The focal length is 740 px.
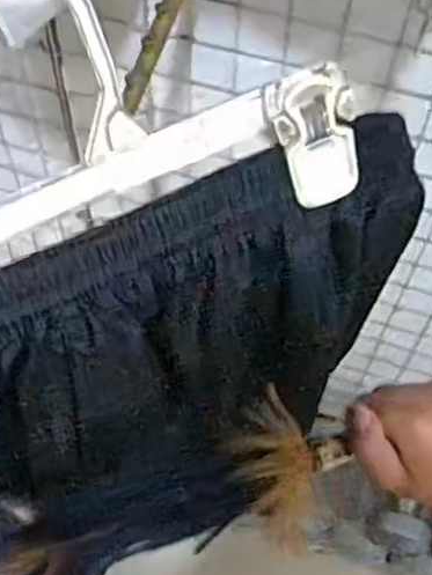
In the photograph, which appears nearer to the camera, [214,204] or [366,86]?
[214,204]

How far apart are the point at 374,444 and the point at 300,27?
43.5 centimetres

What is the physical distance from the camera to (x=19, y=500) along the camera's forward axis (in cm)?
37.8

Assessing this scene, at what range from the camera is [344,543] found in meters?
1.271

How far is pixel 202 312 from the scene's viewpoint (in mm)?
395

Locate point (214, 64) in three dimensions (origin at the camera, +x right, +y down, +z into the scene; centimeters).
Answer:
(-0.2, -22.9, 77.9)

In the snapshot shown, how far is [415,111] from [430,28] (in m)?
0.094

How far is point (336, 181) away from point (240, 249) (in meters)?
0.057

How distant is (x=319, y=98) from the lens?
345 millimetres

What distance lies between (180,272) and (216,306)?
0.120 feet

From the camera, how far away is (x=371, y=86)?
73.7cm

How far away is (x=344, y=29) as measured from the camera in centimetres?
69.4

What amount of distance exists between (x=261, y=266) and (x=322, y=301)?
54 millimetres

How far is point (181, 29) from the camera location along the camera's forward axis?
0.757 metres

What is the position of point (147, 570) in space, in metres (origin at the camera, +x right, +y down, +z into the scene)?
(-0.121, 0.501, 1.260)

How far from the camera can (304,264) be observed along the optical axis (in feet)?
1.281

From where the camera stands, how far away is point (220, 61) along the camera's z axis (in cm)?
77.5

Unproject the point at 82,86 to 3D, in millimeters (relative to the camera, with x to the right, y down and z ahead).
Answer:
(-157, -234, 873)

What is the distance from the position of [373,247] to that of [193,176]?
0.111 m
